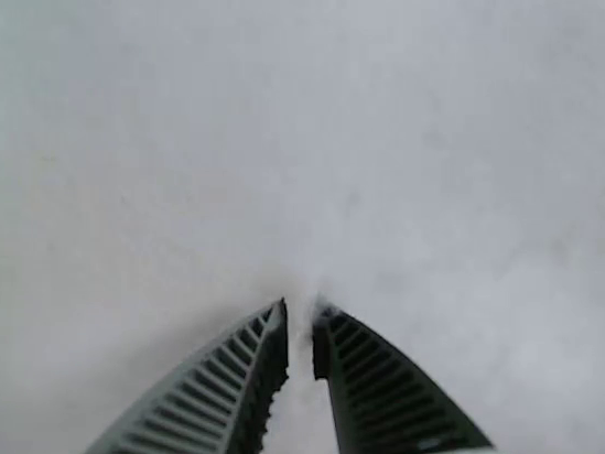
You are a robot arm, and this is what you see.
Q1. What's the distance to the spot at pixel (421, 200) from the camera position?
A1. 0.137 meters.

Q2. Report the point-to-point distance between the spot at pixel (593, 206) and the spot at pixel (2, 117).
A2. 0.164 meters.

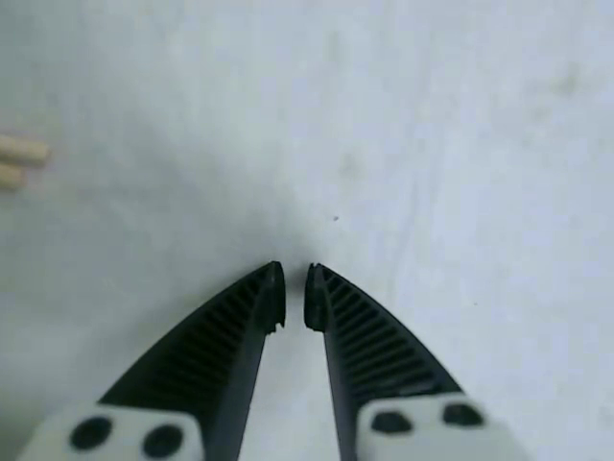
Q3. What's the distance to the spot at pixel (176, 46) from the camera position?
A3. 0.125 meters.

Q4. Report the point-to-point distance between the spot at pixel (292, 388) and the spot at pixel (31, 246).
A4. 0.098 meters.

